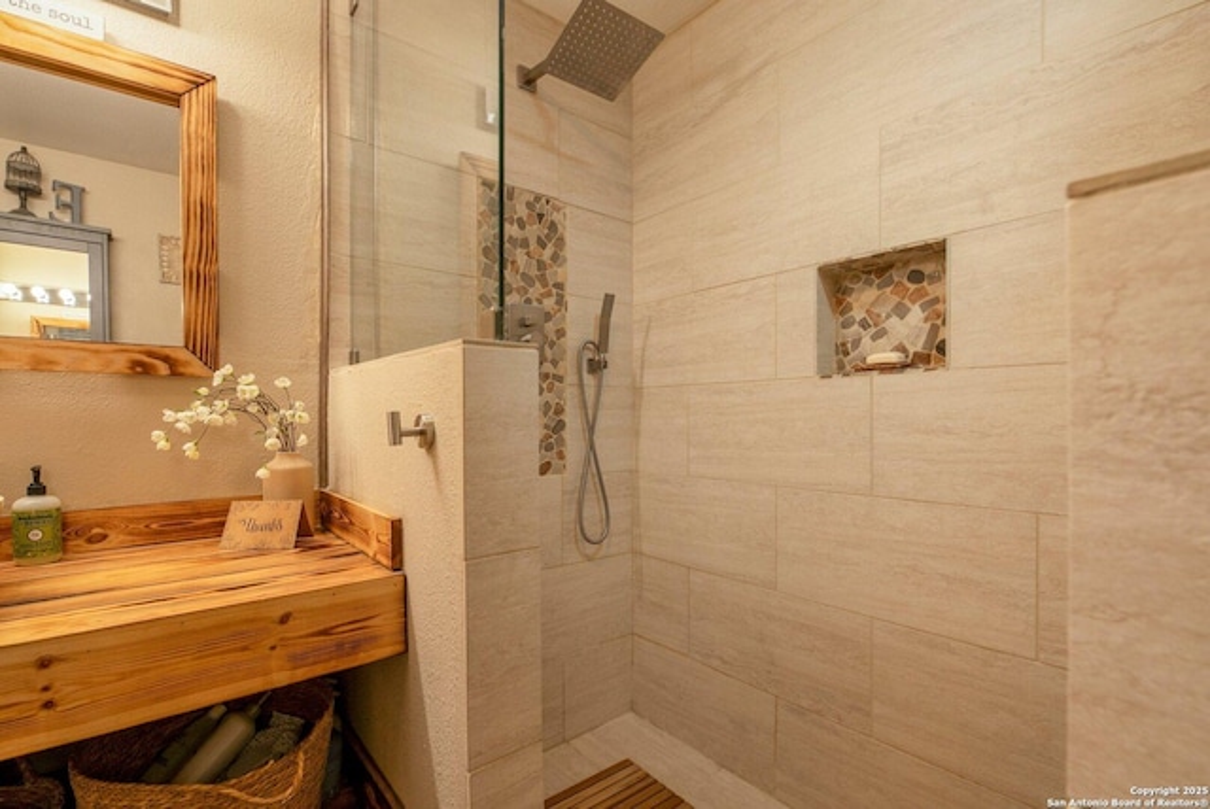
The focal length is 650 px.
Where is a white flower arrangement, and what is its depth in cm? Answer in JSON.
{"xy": [233, 405], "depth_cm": 138.9}
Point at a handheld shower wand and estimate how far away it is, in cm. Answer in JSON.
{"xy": [590, 424], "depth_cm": 191.7}
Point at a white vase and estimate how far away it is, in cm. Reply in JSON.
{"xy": [292, 482], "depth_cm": 134.6}
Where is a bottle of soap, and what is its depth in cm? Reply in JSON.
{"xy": [36, 524], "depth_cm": 114.2}
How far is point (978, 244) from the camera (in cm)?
127.5
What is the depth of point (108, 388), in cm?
128.1
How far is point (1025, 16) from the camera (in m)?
1.221
